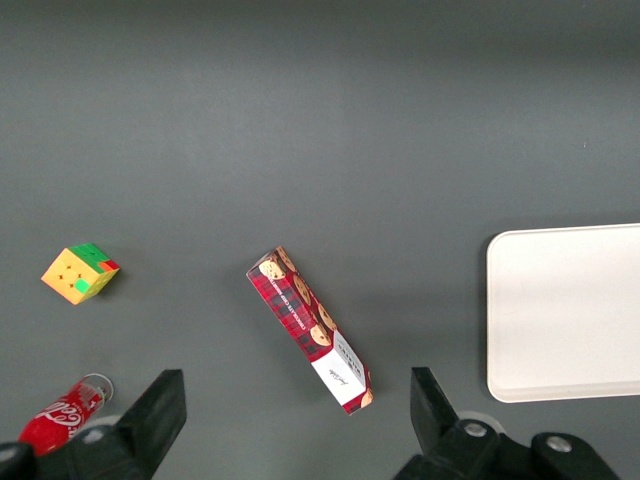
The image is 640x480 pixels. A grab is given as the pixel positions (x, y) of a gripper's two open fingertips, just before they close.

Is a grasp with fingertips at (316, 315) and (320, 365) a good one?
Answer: No

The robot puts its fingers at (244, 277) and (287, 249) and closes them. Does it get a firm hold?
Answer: No

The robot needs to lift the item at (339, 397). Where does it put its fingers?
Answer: [[289, 343], [332, 316]]

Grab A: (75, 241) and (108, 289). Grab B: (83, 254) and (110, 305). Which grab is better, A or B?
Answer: A

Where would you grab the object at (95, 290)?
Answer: [[76, 241], [100, 300]]

